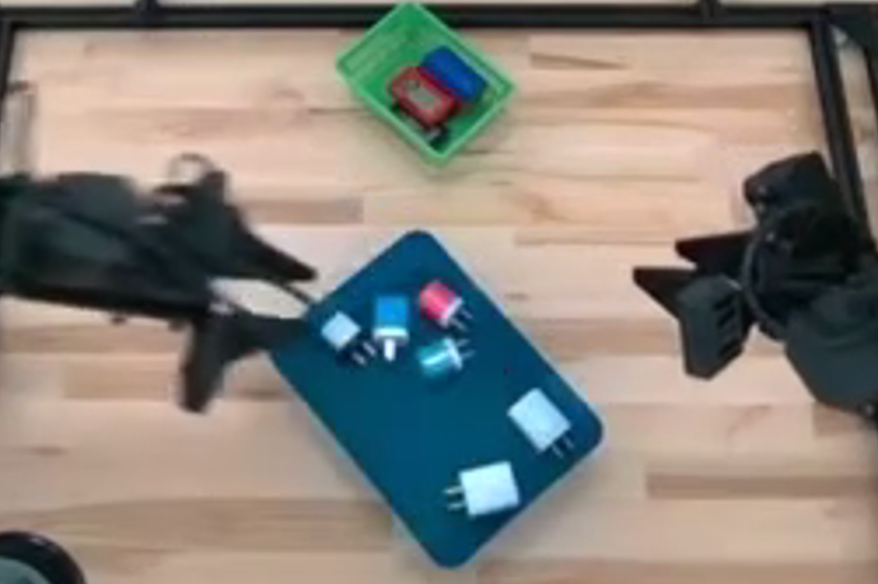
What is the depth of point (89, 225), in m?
0.681
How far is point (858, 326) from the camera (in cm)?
56.8
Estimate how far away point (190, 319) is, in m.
0.785
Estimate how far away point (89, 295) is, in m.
0.755
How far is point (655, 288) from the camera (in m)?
0.735
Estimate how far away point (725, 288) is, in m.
0.651
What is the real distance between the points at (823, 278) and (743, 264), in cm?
10.1
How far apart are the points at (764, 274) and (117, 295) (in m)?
0.422
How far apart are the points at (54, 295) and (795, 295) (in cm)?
47.8
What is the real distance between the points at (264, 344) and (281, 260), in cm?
6.6
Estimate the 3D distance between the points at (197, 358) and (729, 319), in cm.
33.9
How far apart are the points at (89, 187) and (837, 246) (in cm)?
45.8
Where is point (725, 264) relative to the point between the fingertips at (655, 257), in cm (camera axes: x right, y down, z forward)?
4.7, 0.4, -0.6
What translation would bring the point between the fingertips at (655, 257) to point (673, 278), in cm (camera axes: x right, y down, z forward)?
-0.2, 0.9, -5.7
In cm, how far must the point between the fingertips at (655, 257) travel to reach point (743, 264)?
5.8
